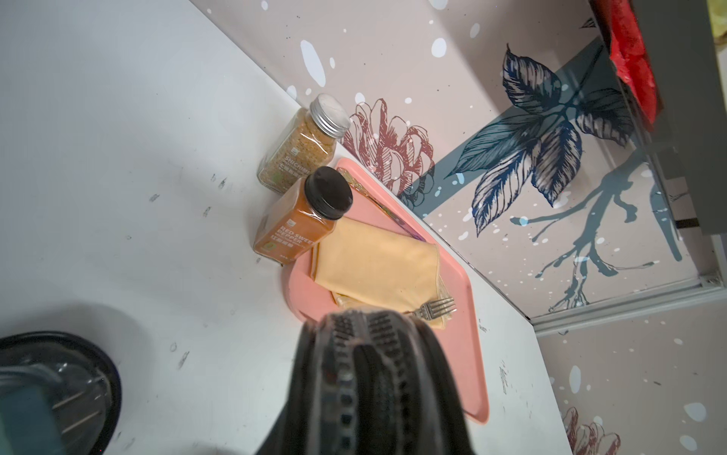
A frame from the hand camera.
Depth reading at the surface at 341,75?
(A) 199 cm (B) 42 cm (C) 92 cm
B
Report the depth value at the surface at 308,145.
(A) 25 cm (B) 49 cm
A
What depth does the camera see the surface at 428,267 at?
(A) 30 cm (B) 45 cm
B
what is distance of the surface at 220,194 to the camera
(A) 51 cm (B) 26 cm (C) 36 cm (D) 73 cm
B
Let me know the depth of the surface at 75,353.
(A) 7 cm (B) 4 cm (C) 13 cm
C
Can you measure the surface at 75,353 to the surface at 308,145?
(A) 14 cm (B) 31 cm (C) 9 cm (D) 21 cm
D
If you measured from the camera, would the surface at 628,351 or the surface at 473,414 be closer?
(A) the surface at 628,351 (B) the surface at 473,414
B
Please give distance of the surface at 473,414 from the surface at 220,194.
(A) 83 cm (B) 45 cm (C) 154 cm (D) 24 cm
B
